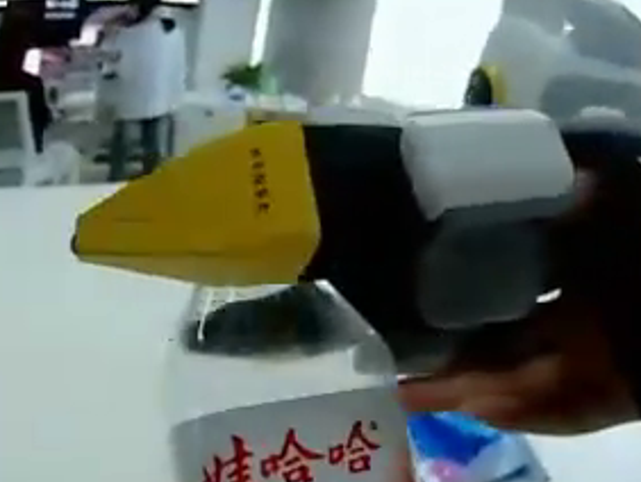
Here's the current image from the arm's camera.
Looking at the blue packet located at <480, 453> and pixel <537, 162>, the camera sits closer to pixel <537, 162>.
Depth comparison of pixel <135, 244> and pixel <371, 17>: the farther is pixel <371, 17>.
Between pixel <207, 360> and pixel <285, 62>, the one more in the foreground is pixel <207, 360>.
